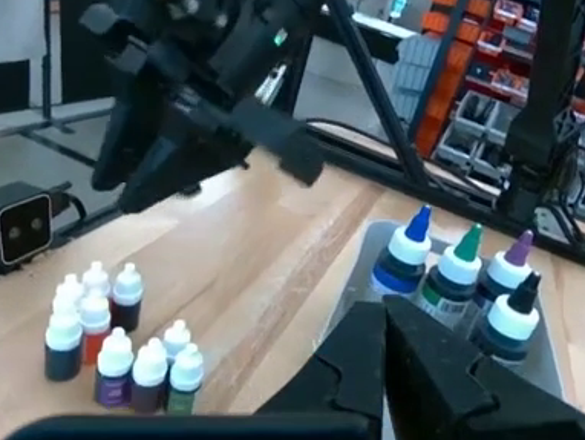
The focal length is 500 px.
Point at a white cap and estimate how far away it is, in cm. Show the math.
Position in the image: (189, 362)
Endpoints: (186, 345), (186, 391)
Apparent size = 391 - 345 = 46 px
Real size ≈ 2.5 cm
Depth = focal length × real size / apparent size = 500 × 2.5 / 46 = 27.2 cm
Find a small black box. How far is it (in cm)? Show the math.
Position in the image: (5, 212)
Endpoints: (8, 184), (8, 269)
Apparent size = 269 - 184 = 85 px
Real size ≈ 5.8 cm
Depth = focal length × real size / apparent size = 500 × 5.8 / 85 = 34.1 cm
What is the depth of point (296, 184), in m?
0.611
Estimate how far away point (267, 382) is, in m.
0.324
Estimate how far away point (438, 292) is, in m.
0.342
